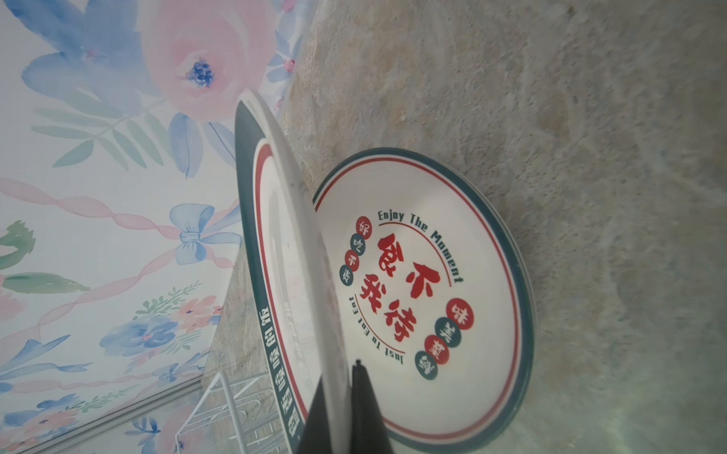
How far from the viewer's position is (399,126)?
0.208 meters

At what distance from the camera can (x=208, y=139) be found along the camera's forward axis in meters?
0.333

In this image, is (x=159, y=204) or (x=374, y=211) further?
(x=159, y=204)

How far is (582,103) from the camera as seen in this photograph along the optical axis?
0.447ft

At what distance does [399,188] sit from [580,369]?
133 millimetres

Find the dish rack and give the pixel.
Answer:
(225, 407)

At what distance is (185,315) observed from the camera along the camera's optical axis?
0.574m

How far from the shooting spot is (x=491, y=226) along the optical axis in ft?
0.466

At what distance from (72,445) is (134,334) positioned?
456 millimetres

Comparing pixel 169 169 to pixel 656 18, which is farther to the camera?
pixel 169 169

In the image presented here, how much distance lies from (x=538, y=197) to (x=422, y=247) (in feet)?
0.228

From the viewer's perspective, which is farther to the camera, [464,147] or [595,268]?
[464,147]

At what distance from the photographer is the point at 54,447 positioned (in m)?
0.615

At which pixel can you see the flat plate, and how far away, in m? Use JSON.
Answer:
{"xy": [489, 362], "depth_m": 0.156}

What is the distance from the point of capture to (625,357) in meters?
0.134

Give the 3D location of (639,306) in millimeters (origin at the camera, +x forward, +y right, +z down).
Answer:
(129, 123, 33)

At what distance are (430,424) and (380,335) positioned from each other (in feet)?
0.217

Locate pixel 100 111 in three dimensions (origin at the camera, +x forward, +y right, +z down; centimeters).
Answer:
(25.2, -26.7, -11.1)

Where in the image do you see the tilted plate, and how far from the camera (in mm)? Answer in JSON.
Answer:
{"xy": [266, 280], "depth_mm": 183}

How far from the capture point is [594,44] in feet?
0.432
